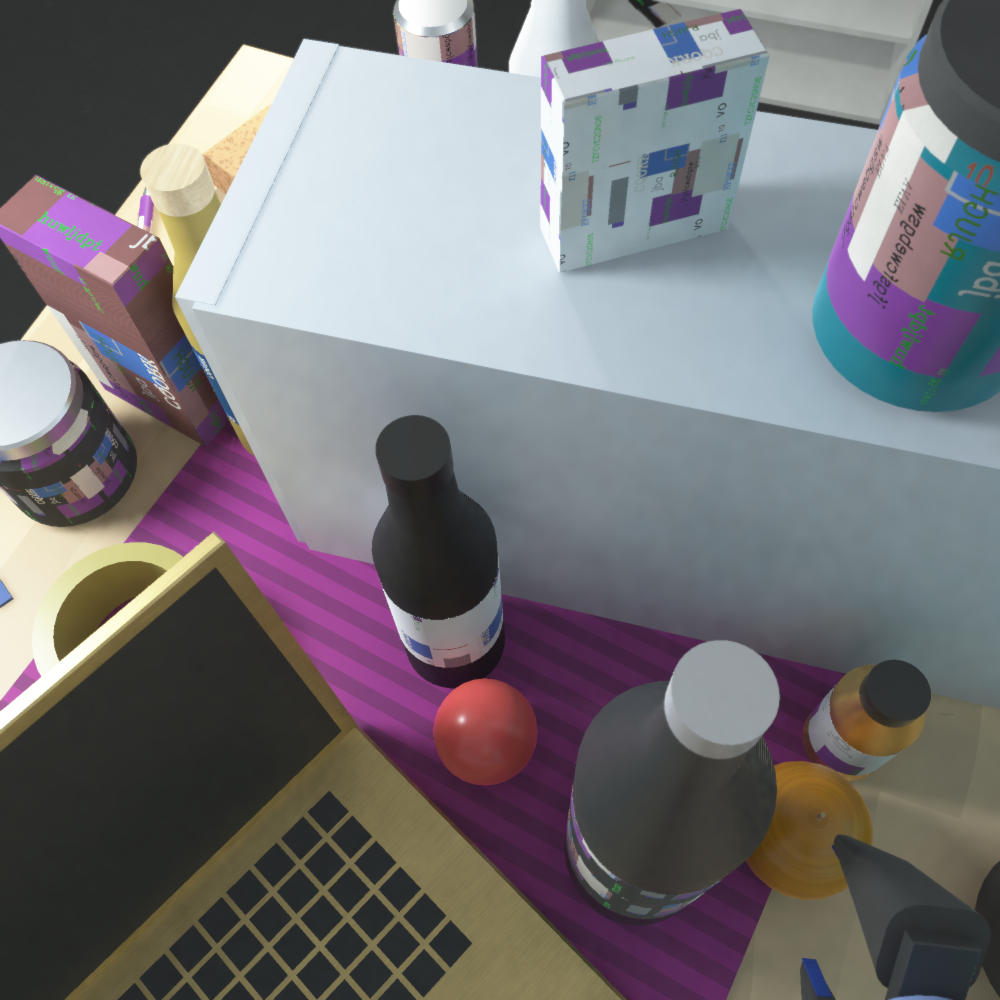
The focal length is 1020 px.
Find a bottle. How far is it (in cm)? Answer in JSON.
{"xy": [673, 785], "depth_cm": 33.4}
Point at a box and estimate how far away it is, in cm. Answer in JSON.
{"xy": [112, 303], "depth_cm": 55.0}
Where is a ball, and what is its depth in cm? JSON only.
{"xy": [485, 732], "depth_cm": 52.9}
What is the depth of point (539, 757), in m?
0.578
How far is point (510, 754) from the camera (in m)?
0.533
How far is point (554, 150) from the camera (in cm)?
37.7
